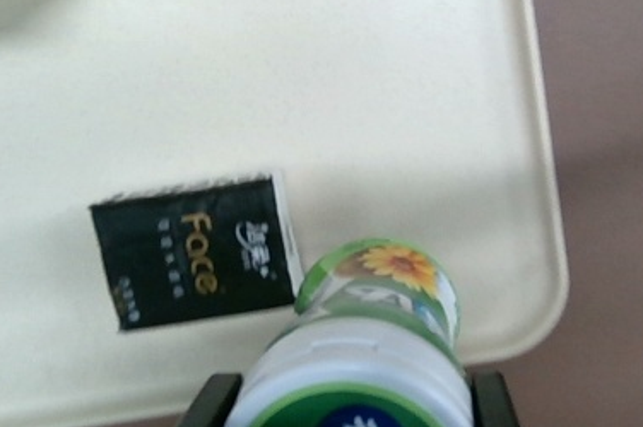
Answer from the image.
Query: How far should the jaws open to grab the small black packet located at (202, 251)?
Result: ~5.2 cm
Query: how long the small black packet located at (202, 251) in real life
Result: ~7.4 cm
